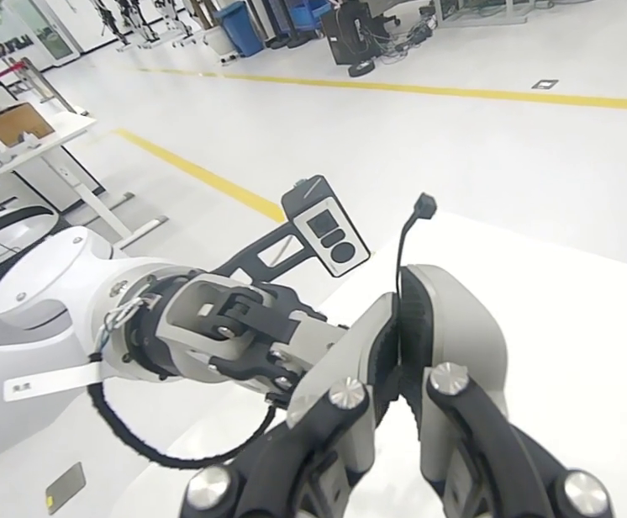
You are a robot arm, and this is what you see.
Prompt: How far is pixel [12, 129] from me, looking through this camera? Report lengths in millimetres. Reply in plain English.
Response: Its depth is about 2487 millimeters.

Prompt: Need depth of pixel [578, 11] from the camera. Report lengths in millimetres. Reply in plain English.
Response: Maybe 2713 millimeters.

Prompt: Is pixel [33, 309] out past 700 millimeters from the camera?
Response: No.

